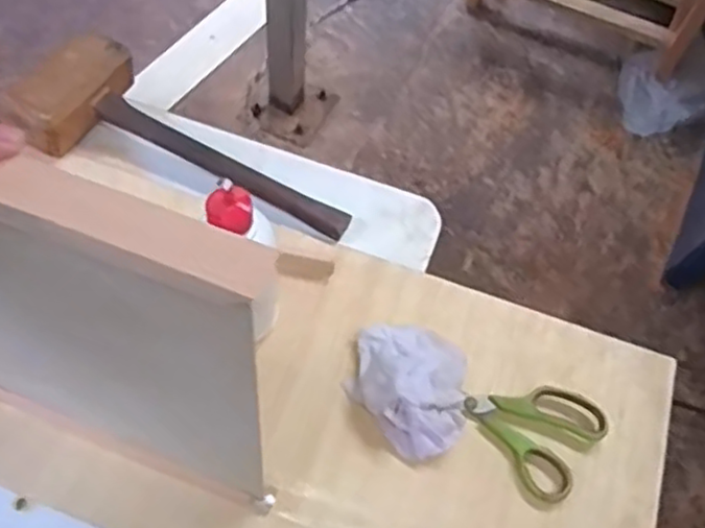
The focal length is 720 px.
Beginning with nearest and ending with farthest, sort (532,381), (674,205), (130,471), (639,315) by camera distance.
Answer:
(130,471) → (532,381) → (639,315) → (674,205)

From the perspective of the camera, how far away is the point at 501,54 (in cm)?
159.0

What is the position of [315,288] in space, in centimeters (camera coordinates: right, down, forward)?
(-3.7, 2.4, 71.6)

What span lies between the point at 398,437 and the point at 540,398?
0.465 ft

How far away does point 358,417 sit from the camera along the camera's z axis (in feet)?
2.122

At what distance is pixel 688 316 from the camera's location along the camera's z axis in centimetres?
125.0

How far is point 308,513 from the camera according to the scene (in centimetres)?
60.2

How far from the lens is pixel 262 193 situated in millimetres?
751

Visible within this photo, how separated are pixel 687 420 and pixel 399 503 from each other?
2.410 ft

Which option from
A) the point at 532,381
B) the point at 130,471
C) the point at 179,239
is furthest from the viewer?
the point at 532,381

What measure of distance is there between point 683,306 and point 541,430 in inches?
28.37

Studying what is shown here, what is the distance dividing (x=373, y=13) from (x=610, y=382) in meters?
1.168

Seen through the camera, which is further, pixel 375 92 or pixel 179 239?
pixel 375 92

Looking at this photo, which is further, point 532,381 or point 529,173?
point 529,173

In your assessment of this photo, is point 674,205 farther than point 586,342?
Yes

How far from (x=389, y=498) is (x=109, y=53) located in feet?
1.832

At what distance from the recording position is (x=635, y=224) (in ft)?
4.490

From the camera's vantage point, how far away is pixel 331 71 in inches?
59.25

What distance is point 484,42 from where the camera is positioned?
5.279 ft

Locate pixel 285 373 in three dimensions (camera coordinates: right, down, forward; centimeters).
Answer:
(-6.3, 10.3, 67.8)

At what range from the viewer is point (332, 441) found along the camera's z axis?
647 millimetres

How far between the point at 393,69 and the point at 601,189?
19.36 inches

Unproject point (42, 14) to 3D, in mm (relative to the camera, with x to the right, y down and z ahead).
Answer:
(-692, -559, 1568)
